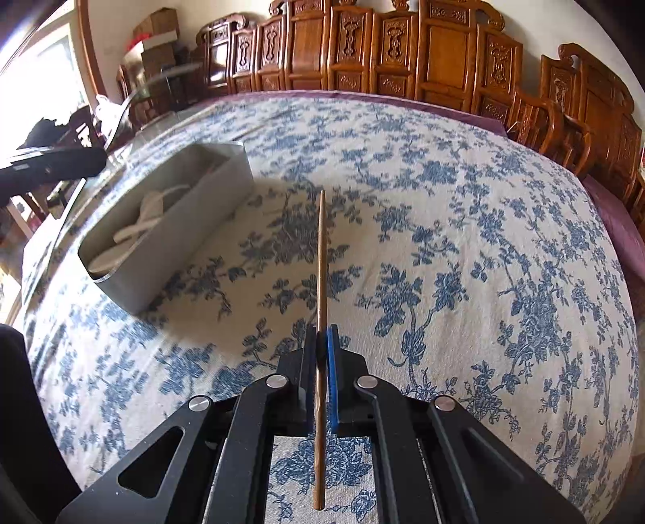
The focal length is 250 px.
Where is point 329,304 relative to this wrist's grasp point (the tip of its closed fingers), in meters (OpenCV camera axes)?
(0.005, -0.013, 0.047)

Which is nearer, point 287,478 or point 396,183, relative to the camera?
point 287,478

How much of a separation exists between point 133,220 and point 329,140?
0.980 ft

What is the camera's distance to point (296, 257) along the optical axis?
205 mm

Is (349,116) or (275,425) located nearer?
(275,425)

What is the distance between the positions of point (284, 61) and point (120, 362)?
150.3 centimetres

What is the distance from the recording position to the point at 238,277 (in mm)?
197

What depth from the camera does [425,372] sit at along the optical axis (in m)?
0.140

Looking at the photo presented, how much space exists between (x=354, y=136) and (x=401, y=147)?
0.078 m

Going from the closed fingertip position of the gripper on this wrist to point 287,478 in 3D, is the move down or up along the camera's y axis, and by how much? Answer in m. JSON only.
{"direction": "down", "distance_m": 0.084}

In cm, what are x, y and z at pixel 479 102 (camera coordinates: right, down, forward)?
(68.9, -73.8, 72.7)

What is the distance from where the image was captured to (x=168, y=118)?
69.7 centimetres

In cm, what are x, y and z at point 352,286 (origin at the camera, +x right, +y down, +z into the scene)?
(2.3, 1.1, 18.4)

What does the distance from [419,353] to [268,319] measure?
10.7 cm

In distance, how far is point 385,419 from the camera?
2.39 inches

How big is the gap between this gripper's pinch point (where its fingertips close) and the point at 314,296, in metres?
0.056

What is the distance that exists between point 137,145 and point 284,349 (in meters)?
0.799

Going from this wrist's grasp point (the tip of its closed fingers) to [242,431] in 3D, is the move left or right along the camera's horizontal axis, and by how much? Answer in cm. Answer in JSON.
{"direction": "left", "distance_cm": 2.3}

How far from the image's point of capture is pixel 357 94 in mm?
909

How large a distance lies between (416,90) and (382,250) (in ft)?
3.594

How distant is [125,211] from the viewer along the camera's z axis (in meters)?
0.223

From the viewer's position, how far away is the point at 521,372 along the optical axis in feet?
0.413

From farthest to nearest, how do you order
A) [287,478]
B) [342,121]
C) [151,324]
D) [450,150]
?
1. [342,121]
2. [450,150]
3. [151,324]
4. [287,478]

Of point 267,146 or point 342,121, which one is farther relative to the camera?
point 342,121

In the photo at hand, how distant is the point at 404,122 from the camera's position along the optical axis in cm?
38.8

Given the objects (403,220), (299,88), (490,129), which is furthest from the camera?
(299,88)

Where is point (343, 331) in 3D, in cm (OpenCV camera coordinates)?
(1.5, 4.0, 16.4)
